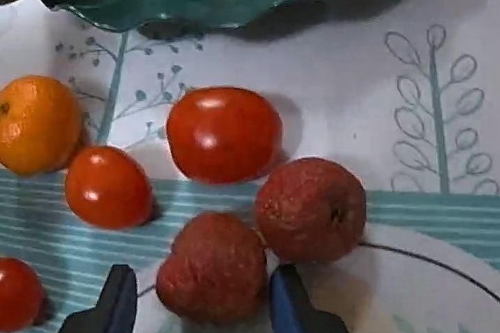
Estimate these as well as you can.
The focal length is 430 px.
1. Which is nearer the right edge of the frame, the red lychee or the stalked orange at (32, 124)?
the red lychee
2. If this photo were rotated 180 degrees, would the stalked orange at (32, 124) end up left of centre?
no
